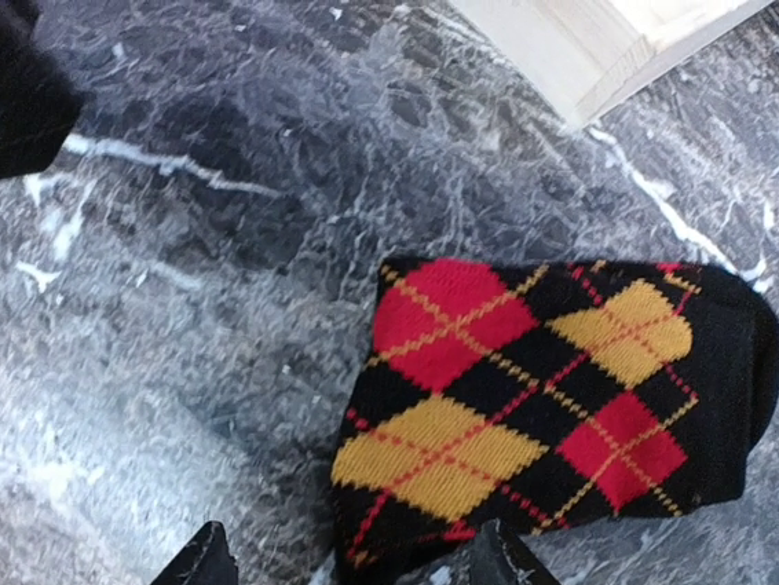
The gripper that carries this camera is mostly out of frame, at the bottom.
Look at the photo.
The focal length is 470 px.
Input: How much must you move, and which ways, to put your fingers on the argyle sock at (545, 398)? Roughly is fine.
Output: right by 5 centimetres, up by 2 centimetres and forward by 4 centimetres
